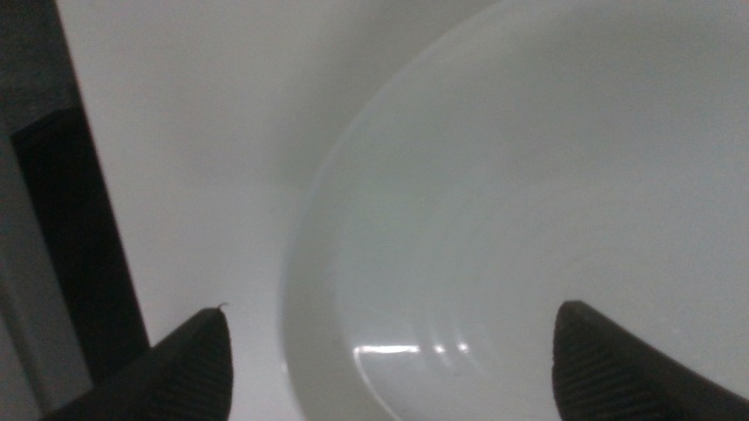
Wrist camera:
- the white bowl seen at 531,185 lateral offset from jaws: 3.9cm right.
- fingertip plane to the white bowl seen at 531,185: 3.8cm.
